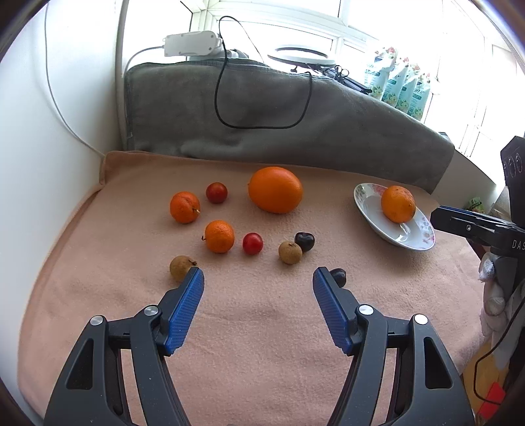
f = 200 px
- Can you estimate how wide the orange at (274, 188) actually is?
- Just about 74 mm.
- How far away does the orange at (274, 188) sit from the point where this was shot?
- Approximately 260 mm.
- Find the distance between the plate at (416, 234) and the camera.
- 278 mm.
